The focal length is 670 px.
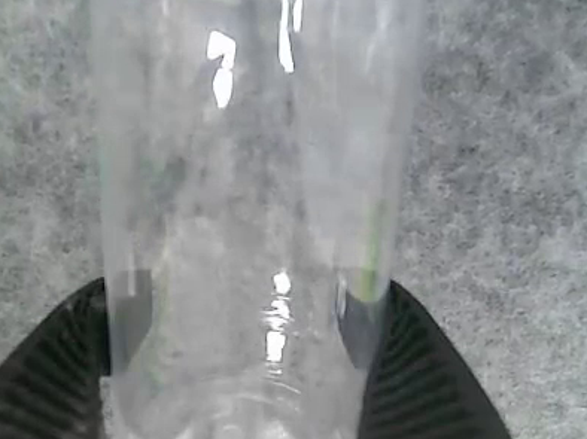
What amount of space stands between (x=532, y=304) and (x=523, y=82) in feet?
0.19

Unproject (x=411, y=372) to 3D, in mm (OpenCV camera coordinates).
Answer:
(18, 24, 106)

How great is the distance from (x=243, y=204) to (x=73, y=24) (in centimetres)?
4.9

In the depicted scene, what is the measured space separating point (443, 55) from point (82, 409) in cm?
9.9

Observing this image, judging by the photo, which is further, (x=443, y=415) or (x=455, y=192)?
(x=455, y=192)

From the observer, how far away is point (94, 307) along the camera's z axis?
0.388ft

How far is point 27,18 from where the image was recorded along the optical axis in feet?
0.42

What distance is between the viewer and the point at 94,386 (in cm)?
10.0

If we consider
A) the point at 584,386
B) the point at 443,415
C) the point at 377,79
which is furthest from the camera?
the point at 584,386

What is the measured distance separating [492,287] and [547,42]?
60mm

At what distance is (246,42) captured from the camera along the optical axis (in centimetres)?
12.3

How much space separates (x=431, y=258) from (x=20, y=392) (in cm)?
9.9

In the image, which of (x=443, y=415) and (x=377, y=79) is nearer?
(x=443, y=415)

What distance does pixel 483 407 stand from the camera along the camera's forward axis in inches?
3.83

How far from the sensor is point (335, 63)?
0.423 feet

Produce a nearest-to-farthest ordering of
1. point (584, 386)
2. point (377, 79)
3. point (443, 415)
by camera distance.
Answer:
point (443, 415) → point (377, 79) → point (584, 386)

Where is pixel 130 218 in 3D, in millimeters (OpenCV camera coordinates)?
(-34, 0, 137)

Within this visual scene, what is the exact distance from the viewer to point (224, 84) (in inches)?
4.96

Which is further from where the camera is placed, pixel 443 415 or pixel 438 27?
pixel 438 27

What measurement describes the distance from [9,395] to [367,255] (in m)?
0.08

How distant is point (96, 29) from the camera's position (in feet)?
0.42

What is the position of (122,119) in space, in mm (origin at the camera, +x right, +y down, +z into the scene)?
(-34, -20, 130)

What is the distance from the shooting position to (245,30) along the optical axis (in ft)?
0.40
